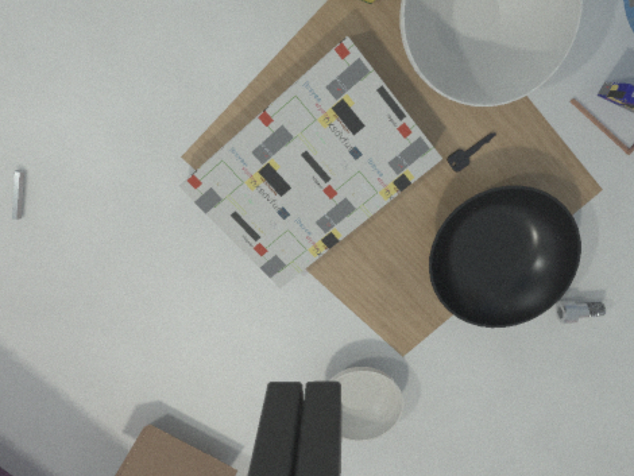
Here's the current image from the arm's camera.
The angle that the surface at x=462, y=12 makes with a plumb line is 90 degrees.
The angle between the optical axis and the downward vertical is 20 degrees.
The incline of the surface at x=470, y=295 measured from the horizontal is 43 degrees.
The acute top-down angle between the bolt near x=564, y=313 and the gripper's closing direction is 3 degrees.
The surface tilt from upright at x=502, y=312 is 33 degrees.
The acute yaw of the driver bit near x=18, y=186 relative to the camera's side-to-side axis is 76 degrees.
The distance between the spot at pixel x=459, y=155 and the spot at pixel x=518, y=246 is 12 cm.
